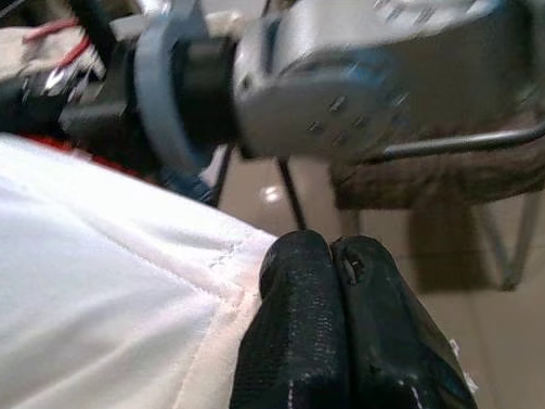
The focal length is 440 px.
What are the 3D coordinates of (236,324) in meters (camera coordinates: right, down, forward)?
(-0.008, 0.025, 0.092)

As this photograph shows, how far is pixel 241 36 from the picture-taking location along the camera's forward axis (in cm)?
17.0

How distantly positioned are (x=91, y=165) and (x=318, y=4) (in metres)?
0.097

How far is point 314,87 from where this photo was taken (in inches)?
5.79

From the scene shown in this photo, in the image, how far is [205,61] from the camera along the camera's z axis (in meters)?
0.166

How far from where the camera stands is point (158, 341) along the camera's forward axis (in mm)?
90

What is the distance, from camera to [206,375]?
0.276 ft

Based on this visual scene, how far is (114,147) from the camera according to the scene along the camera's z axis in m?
0.163

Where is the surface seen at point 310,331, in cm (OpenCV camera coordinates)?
(0.5, 1.8, 6.2)

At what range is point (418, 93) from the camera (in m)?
0.148

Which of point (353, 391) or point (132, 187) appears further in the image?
point (132, 187)

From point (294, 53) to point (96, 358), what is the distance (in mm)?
108

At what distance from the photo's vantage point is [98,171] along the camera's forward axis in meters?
0.146

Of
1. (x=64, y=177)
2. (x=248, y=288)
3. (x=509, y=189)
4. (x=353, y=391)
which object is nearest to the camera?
(x=353, y=391)

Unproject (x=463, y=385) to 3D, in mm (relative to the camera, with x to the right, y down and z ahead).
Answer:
(26, 25, 59)

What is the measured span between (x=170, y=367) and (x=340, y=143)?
0.104 metres

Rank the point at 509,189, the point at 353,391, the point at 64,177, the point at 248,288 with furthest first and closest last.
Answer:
the point at 509,189 > the point at 64,177 > the point at 248,288 > the point at 353,391

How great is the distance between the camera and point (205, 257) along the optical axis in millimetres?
109

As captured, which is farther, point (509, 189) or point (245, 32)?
point (509, 189)

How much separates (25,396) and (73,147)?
0.110 metres

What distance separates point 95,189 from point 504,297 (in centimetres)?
94.6

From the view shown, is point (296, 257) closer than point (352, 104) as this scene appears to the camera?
Yes

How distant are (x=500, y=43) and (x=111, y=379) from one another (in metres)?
0.141
